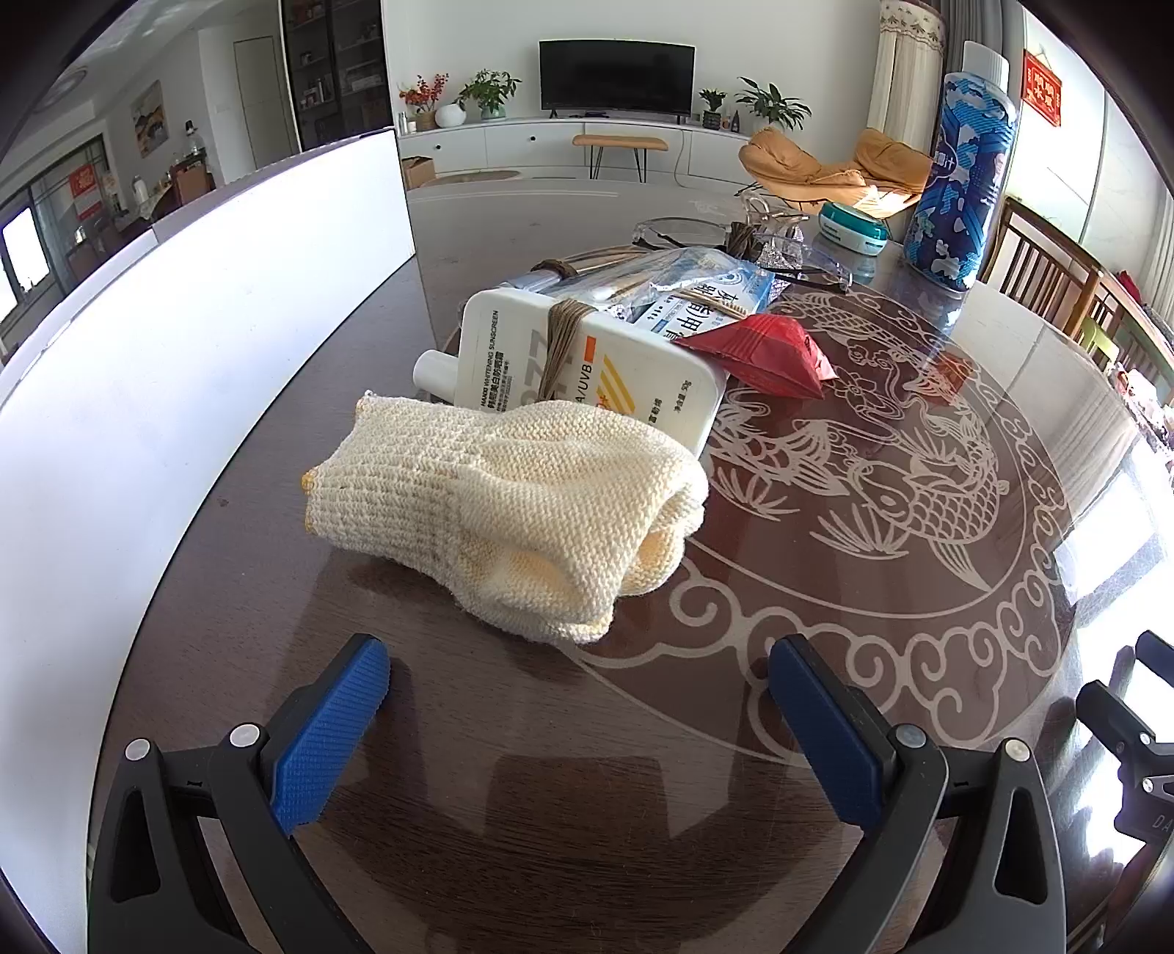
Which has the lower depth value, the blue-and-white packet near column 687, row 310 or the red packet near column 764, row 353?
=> red packet
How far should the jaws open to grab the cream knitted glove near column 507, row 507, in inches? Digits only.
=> 2.2
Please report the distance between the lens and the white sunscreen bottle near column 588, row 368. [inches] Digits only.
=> 4.9
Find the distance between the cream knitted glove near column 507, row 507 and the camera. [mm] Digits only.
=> 92
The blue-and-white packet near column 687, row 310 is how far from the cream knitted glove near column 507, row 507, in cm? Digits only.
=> 13.3
